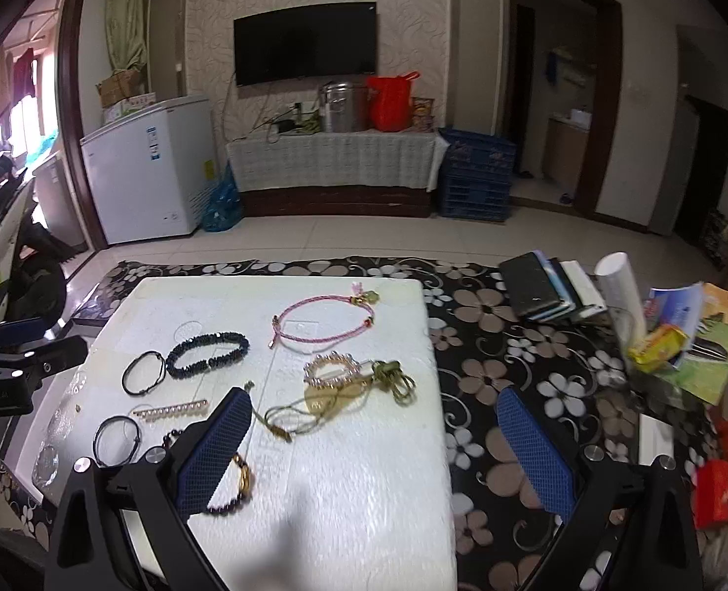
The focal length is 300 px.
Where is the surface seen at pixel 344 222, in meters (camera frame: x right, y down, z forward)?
(-0.106, -0.398, 1.629)

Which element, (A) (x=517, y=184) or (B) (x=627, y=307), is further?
(A) (x=517, y=184)

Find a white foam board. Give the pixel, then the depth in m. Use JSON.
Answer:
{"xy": [375, 501], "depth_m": 0.138}

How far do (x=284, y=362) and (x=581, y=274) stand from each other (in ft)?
1.558

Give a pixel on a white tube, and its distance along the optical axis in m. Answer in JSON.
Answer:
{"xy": [619, 289], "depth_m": 0.273}

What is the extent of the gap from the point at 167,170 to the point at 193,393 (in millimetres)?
1643

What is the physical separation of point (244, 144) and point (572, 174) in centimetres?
264.9

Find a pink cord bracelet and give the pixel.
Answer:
(324, 316)

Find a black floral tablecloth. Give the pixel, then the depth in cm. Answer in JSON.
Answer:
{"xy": [514, 358], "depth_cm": 33.3}

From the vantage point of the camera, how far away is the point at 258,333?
0.786 ft

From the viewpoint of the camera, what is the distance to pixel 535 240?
1548mm

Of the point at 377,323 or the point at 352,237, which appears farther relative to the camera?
the point at 352,237

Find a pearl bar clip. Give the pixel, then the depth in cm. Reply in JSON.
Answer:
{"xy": [171, 409], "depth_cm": 17.5}

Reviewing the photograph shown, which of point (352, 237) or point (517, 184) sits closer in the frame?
point (352, 237)

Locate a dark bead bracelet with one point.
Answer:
(237, 487)

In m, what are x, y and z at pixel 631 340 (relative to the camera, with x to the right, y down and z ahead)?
(0.348, 0.054, 0.278)

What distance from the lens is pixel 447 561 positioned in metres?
0.107

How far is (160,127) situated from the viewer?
3.738 ft

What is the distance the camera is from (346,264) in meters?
0.498

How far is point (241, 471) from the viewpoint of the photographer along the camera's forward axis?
145mm

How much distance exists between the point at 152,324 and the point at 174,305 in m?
0.033

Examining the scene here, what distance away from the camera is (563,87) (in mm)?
2076

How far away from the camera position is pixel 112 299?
432 millimetres
